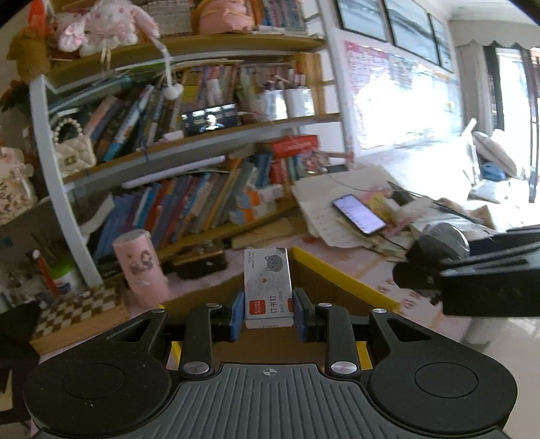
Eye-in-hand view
Query: How far apart are point (99, 344) and the staple box at (268, 287) in real space, point to point?
Result: I get 10.5 cm.
Query: How far is it from point (126, 177) over to point (100, 192)?
Result: Around 12.7 cm.
Query: I'd like the distance from the camera to the staple box at (268, 287).
Result: 15.0 cm.
Query: Give me the depth of point (99, 344).
Result: Approximately 6.0 cm.
Query: How far does the camera sit from point (453, 101)?
Result: Roughly 204.4 cm from the viewpoint.
Query: Measured from the camera, is point (108, 364) farther than point (126, 177)? Reply YES or NO.
Result: NO
